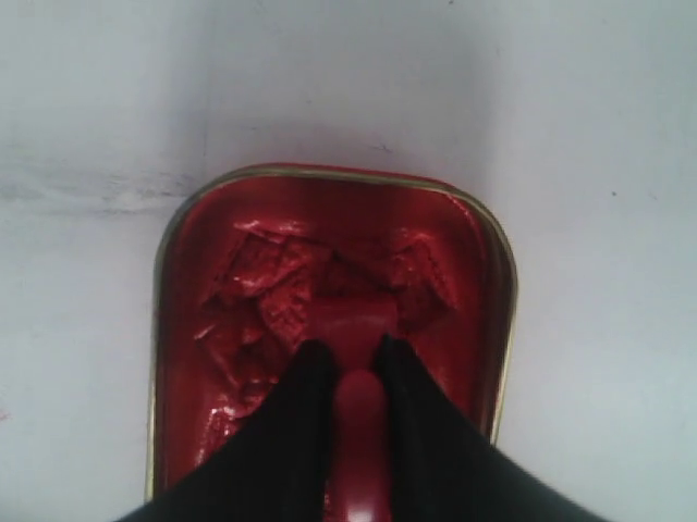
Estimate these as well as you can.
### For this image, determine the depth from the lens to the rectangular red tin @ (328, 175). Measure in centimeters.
13.1 cm

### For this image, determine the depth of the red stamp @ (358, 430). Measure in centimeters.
10.3 cm

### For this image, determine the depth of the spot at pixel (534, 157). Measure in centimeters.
14.1 cm

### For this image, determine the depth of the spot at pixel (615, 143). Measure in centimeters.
14.3 cm

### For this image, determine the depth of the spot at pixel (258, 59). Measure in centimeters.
13.1 cm

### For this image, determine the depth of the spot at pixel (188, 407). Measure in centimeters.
13.5 cm

